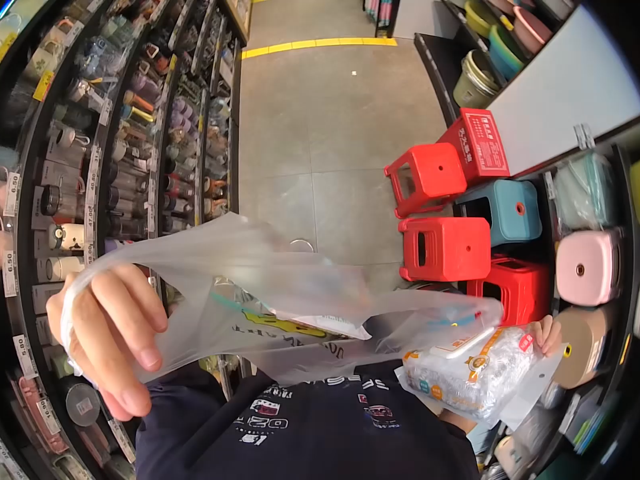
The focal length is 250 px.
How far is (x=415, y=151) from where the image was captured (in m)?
1.122

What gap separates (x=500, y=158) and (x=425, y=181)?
467mm

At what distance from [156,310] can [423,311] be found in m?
0.351

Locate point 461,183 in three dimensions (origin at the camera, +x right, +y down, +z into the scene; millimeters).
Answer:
(755, -300, 1128)

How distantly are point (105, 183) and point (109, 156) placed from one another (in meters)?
0.086

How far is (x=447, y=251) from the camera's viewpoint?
0.959 m

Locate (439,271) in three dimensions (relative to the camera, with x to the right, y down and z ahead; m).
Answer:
(0.536, 0.133, 1.002)

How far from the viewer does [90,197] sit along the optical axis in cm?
41.9

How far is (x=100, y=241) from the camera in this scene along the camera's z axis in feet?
1.511

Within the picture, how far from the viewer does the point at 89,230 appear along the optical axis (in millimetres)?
416

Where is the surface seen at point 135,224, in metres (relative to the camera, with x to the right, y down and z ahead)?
(-0.629, -0.059, 0.670)

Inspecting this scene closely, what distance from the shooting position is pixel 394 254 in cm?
157.2

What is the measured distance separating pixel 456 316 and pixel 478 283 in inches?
45.55

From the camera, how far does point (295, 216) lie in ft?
5.169

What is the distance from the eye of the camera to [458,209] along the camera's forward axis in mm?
1467

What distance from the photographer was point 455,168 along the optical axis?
1.118m
